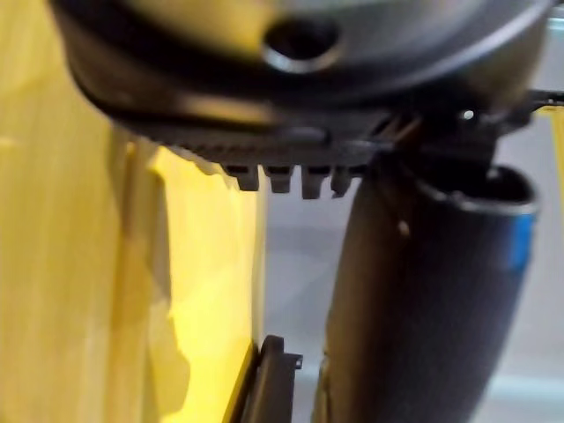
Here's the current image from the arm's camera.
please estimate depth for the surface at (160,399)
Round it. Use a full sentence.
=> The surface at (160,399) has a depth from the camera of 10 cm.
Looking at this photo, is the surface at (412,233) farther from the camera than the surface at (43,324)?
=> No
Find the depth of the surface at (87,264). Round it. Use a full sentence.
=> Seen from the camera, the surface at (87,264) lies at a depth of 8 cm.
Which is closest to the camera between the surface at (194,397) and the surface at (50,137)? Use a full sentence.
=> Between the surface at (194,397) and the surface at (50,137), the lens is nearest to the surface at (50,137).
How far back from the lens is the surface at (45,27)? Round it. Use a full sentence.
=> Along the camera's viewing axis, the surface at (45,27) is 6 cm out.
